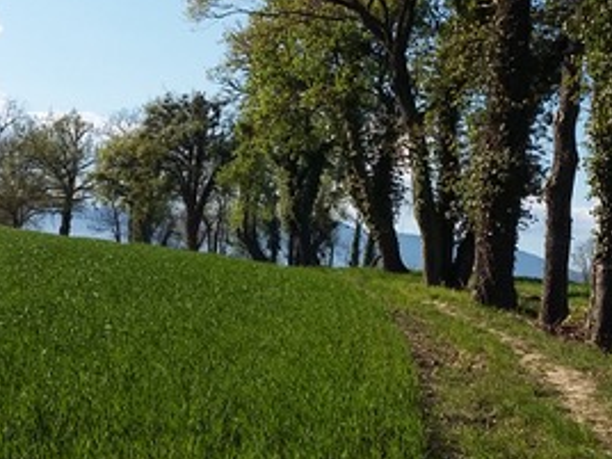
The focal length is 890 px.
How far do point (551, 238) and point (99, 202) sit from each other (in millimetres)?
62870

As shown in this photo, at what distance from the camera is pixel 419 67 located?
31015 millimetres

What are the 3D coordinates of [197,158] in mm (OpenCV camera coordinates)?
(-8107, -5384, 66780)

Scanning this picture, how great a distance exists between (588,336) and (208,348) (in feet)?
24.4

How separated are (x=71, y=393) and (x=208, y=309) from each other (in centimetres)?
703

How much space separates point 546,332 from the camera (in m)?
16.4

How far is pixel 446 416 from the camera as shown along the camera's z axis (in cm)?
990

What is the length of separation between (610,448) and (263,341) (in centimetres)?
491

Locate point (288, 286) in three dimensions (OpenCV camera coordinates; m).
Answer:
(-0.39, 1.32, 21.21)

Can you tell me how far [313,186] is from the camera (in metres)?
50.7

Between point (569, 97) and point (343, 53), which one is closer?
point (569, 97)

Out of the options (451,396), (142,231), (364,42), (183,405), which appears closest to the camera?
(183,405)

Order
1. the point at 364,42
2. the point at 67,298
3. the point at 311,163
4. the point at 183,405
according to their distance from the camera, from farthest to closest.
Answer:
1. the point at 311,163
2. the point at 364,42
3. the point at 67,298
4. the point at 183,405

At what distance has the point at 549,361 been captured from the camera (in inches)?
517

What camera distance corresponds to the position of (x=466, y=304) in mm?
20679

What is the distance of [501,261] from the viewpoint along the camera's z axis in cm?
2031

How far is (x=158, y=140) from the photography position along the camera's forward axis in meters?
65.6

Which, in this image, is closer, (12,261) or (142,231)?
(12,261)

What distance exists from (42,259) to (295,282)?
631cm

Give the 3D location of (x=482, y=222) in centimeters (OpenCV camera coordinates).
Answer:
(408, -17, 2036)

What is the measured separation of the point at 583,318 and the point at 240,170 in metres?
34.4

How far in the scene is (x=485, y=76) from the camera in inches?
785

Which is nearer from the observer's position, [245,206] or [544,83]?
[544,83]
